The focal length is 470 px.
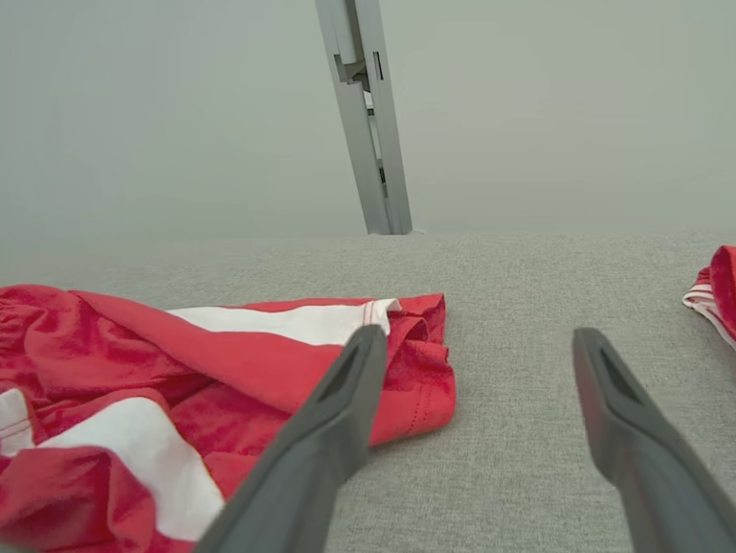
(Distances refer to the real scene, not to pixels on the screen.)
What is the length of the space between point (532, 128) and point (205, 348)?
0.564 meters

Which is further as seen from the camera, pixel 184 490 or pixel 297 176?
pixel 297 176

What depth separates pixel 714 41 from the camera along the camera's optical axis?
0.538 metres

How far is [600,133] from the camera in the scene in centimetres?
62.9

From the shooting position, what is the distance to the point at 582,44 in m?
0.586

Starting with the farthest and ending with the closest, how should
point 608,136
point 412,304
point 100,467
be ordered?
1. point 608,136
2. point 412,304
3. point 100,467

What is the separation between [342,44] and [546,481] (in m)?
0.636

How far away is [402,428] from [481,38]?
569 mm

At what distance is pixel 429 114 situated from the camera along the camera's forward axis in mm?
684

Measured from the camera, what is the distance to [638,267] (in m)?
0.329

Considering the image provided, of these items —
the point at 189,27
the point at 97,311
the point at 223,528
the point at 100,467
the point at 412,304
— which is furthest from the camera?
the point at 189,27

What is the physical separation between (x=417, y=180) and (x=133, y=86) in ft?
1.435

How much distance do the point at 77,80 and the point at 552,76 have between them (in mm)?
695

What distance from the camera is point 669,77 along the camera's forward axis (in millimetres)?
572

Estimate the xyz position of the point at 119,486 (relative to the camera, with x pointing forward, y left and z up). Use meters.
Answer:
(0.196, 0.095, -0.081)

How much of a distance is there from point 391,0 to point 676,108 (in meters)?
0.406

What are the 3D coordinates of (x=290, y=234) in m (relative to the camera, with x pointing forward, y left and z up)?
(0.833, 0.125, 0.069)

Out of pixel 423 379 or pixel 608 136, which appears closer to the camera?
pixel 423 379

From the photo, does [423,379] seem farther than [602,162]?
No

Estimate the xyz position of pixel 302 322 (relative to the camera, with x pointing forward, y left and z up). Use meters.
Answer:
(0.261, 0.033, -0.025)

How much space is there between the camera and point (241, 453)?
219mm

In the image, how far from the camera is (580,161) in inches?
25.77

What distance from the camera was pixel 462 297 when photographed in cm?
32.7
